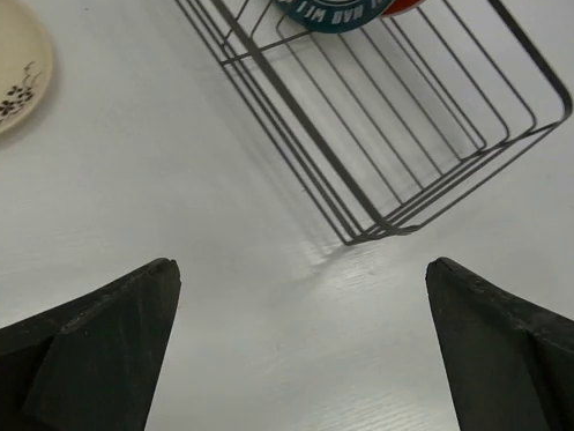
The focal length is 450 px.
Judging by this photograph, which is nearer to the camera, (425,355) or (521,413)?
(521,413)

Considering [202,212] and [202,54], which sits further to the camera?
[202,54]

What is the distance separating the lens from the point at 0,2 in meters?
0.366

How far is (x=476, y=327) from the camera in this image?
103 millimetres

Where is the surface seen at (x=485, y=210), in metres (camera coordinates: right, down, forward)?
(0.209, -0.005, 0.460)

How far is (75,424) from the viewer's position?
91 millimetres

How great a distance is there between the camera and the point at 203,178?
0.378 meters

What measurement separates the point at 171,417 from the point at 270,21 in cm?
36.6

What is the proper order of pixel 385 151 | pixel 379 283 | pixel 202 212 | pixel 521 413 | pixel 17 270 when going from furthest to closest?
pixel 385 151 → pixel 379 283 → pixel 202 212 → pixel 17 270 → pixel 521 413

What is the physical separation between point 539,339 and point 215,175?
0.328 m

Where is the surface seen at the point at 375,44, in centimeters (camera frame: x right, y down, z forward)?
(9.7, -18.7, 48.7)

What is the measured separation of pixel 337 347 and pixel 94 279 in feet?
0.630

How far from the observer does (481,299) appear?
100 mm

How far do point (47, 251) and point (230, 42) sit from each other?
24.3 centimetres

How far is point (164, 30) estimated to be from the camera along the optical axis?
0.413 m

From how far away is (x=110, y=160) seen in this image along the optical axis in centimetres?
36.1

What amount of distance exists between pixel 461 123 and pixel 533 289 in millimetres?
193

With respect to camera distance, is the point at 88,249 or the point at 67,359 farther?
the point at 88,249

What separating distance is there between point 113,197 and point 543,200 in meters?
0.444

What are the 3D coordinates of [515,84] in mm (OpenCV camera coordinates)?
(283, -162, 537)

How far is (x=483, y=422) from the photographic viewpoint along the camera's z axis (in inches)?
3.92

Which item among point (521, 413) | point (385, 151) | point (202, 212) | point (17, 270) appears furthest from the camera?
point (385, 151)

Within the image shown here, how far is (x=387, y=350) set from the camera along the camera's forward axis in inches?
14.85
